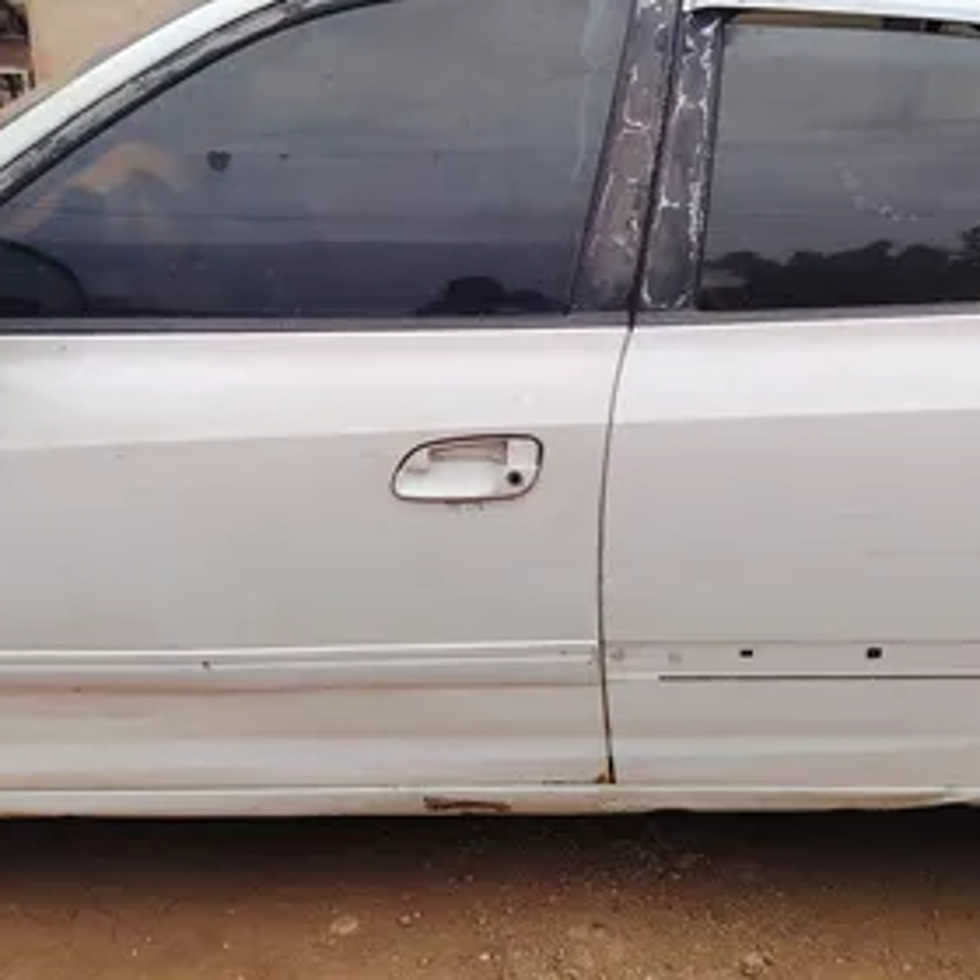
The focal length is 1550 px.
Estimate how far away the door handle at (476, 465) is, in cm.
192.9
